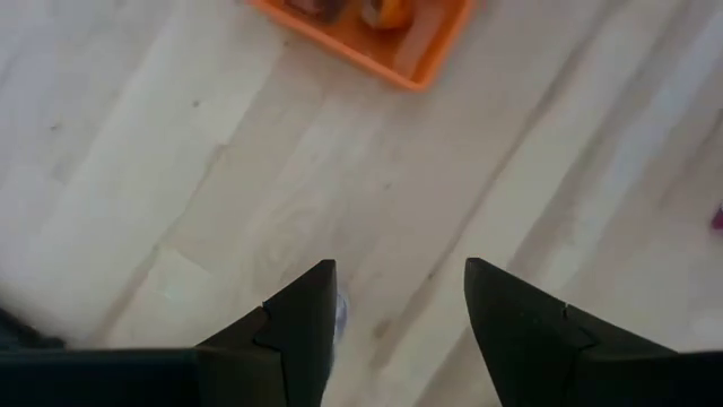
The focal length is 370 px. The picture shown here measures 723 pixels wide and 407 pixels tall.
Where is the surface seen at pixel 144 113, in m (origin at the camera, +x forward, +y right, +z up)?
(0.286, -0.174, 0.074)

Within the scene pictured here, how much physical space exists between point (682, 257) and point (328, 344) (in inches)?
11.82

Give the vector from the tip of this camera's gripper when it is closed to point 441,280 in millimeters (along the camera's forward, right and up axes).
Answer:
(168, 48, -37)

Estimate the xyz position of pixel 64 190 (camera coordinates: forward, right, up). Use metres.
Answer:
(0.291, -0.241, 0.013)

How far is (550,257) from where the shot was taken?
10.72 inches

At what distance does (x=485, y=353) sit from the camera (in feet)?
0.30

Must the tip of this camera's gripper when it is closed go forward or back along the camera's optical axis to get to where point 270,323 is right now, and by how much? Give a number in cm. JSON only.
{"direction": "back", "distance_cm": 4.2}

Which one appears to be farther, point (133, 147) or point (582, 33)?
point (133, 147)

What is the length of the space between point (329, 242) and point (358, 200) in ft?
0.13

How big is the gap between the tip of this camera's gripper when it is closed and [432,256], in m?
0.17

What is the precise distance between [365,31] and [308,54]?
0.151 feet

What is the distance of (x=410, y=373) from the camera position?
282mm

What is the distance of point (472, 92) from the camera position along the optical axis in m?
0.27

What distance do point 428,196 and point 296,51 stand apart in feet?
0.49

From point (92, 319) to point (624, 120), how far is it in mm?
441

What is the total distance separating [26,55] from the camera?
28.8 centimetres

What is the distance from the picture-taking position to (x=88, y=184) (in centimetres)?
29.0

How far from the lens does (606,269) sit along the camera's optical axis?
270 millimetres

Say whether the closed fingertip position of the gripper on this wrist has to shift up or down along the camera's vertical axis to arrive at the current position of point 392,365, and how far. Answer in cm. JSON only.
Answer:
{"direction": "down", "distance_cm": 10.4}

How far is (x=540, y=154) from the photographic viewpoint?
27.0 centimetres

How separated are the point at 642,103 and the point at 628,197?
0.07m

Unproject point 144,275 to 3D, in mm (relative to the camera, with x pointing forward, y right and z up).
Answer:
(291, -177, -54)

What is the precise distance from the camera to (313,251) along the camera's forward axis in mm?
283

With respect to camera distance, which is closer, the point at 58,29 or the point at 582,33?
the point at 582,33
